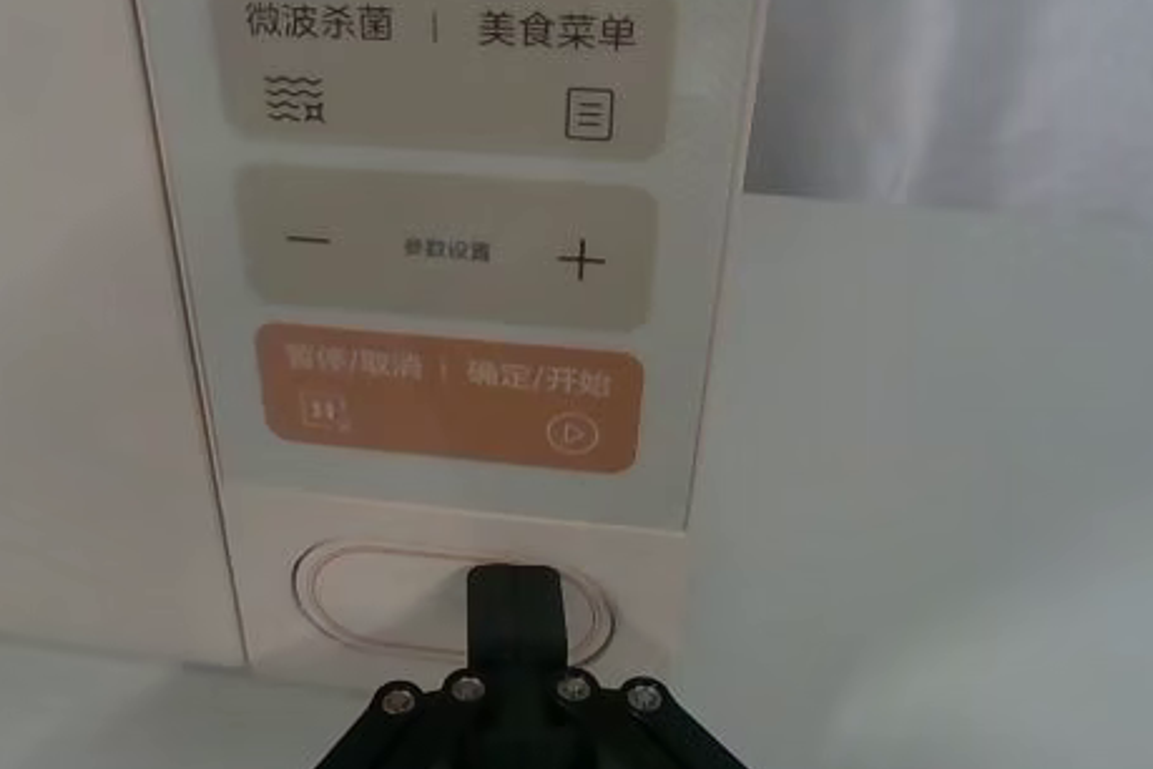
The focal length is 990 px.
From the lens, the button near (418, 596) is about 17.5 cm away.
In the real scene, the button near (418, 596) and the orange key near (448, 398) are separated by 4.6 cm, point to point.
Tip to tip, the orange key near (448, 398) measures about 5.9 cm.
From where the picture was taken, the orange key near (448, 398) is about 15.1 cm away.
